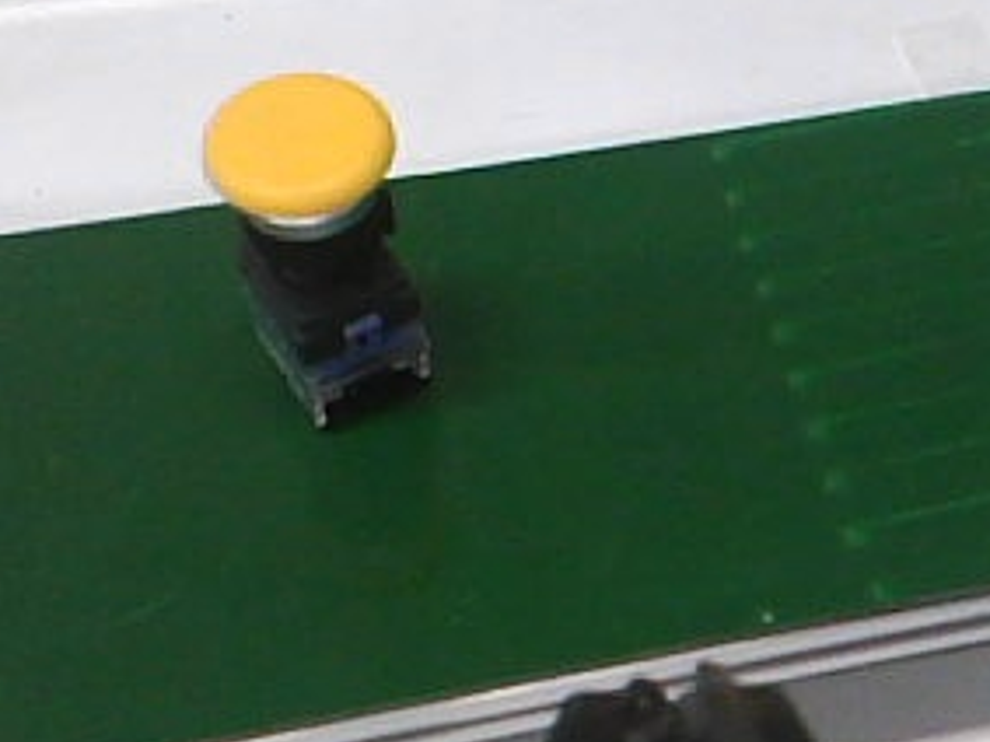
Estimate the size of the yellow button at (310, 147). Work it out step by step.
Physical size ≈ 3.6 cm
Edges: (204, 147), (393, 147)
Apparent size = 393 − 204 = 189 px
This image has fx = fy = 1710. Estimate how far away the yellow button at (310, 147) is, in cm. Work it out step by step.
Distance from the camera = focal length × physical size ÷ apparent size = 1710 × 3.6 ÷ 189 = 32.6 cm
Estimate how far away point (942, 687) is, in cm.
43.1
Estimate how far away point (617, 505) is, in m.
0.38
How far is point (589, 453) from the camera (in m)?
0.39
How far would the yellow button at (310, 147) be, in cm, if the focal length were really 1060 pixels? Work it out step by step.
Distance from the camera = focal length × physical size ÷ apparent size = 1060 × 3.6 ÷ 189 = 20.2 cm
